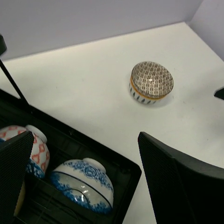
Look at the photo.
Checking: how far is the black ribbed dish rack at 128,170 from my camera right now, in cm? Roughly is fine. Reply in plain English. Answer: Around 38 cm.
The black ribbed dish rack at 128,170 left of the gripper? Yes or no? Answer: no
